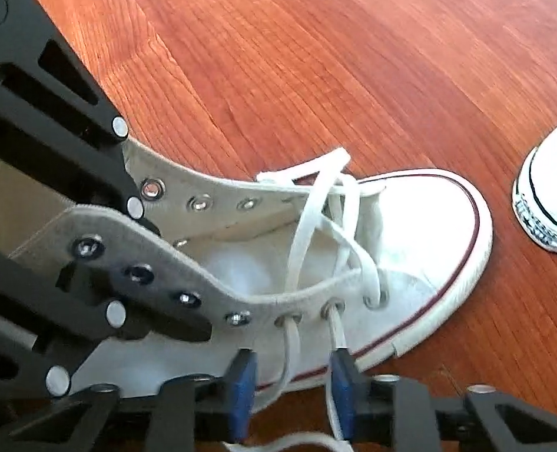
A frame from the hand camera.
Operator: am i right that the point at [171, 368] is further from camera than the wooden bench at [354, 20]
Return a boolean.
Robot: False
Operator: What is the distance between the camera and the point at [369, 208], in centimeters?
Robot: 20.3 cm.
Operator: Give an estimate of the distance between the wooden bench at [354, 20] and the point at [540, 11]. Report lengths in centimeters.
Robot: 19.5 cm.
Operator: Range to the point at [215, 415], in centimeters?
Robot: 8.5 cm.
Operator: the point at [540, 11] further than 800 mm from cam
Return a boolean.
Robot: False
